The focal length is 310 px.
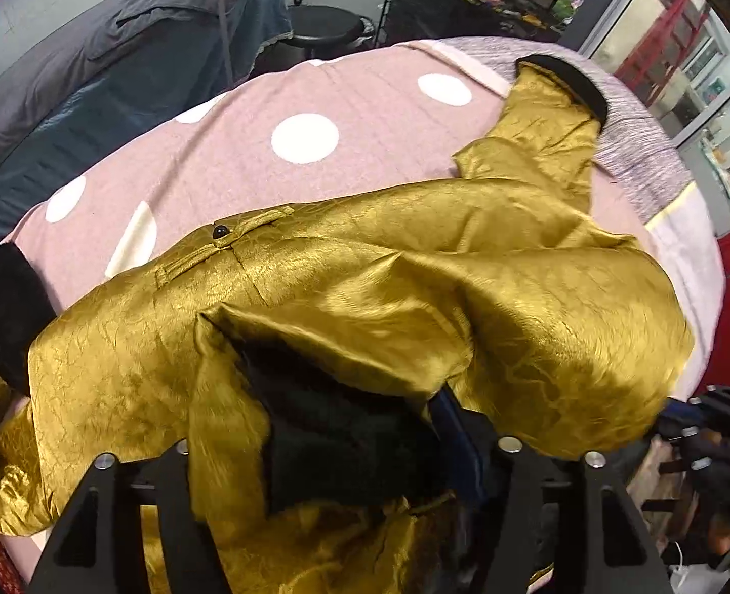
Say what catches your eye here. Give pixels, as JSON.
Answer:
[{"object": "gold satin jacket", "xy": [377, 266]}, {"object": "black round stool", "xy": [326, 28]}, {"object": "grey-lilac blanket", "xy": [645, 144]}, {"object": "black cuff", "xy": [569, 83]}]

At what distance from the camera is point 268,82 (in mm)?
313

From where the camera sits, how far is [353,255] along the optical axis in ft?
0.484

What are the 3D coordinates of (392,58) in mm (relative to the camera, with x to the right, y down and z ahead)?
(44, -341, 347)

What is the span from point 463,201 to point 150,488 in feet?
0.699

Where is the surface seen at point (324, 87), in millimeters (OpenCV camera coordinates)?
(-47, -259, 319)

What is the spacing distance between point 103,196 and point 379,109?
0.334 m

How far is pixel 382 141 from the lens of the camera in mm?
303

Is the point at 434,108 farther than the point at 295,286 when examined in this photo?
Yes

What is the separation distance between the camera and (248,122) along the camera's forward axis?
0.289 m

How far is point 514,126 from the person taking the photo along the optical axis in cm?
30.1

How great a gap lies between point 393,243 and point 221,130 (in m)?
0.253

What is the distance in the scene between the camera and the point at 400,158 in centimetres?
29.8

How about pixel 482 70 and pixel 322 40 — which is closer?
pixel 482 70

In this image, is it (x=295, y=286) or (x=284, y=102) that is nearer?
(x=295, y=286)

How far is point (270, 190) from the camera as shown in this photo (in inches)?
10.46

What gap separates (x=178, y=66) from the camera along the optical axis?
1.649 ft

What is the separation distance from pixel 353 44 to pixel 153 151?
3.064 feet
